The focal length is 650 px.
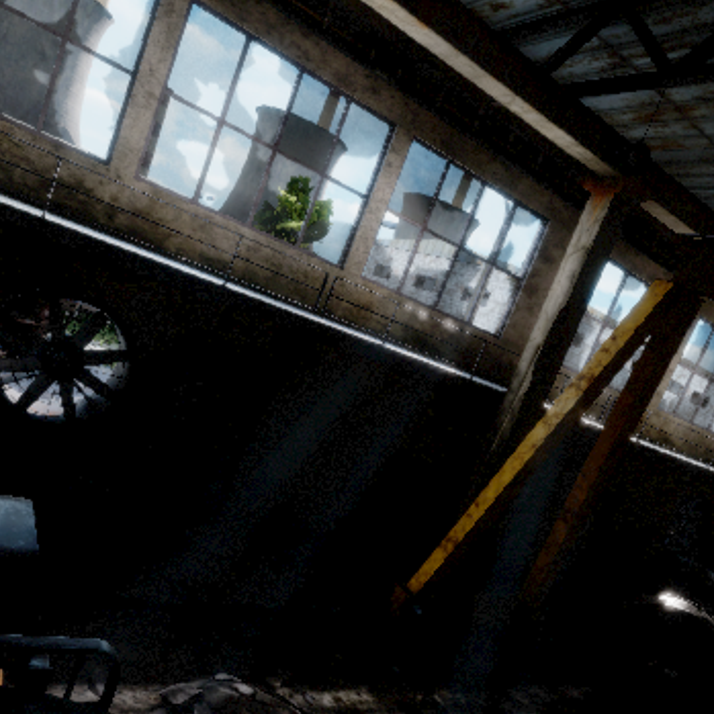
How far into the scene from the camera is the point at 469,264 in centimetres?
4709

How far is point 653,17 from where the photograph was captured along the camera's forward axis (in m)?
9.52

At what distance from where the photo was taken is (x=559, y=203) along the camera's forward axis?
549 inches

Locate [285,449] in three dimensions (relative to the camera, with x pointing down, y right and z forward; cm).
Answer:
(179, -133, 1225)

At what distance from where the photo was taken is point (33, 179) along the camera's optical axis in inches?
373

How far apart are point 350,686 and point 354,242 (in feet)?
24.3

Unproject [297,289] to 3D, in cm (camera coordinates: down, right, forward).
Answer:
(-110, -101, 1165)

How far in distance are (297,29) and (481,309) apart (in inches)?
1384

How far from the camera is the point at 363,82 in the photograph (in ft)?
37.3

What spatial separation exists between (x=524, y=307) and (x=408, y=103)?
487 centimetres

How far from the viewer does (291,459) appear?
12.4 meters

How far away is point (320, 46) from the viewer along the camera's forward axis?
10925 mm

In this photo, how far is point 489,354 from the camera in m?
14.0

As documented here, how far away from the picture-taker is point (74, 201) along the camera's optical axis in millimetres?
9769

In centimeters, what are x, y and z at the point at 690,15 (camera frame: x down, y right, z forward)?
(-445, 444, 916)

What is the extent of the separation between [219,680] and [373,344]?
5.00 metres
